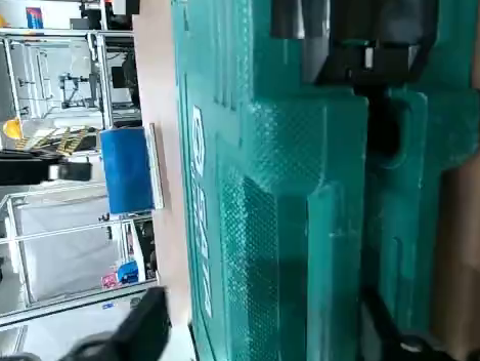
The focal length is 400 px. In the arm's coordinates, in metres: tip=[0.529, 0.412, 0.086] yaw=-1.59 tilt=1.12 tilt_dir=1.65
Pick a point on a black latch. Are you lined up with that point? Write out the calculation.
Black latch: at (367, 6)
Going straight down, the gripper lands at: (434, 249)
Gap right in the image: about 0.023 m, after correcting for the viewing angle (in raw pixels, the point is left of the landing spot)
Gap up in the image: about 0.105 m
Image right, in the arm's axes = (cos(yaw), sin(yaw)) = (cos(-1.59), sin(-1.59)) = (-0.019, -1.000)
Image up, in the arm's axes = (-sin(yaw), cos(yaw)) = (1.000, -0.019)
Move = gap right * image right + gap up * image up = 0.023 * (-0.019, -1.000) + 0.105 * (1.000, -0.019) = (0.105, -0.025) m
New position = tip + move = (0.529, 0.412) + (0.105, -0.025) = (0.634, 0.387) m
Length of the move = sqrt(0.105^2 + (-0.025)^2) = 0.108 m
Lined up (within 0.02 m)? 0.108 >= 0.02, so no
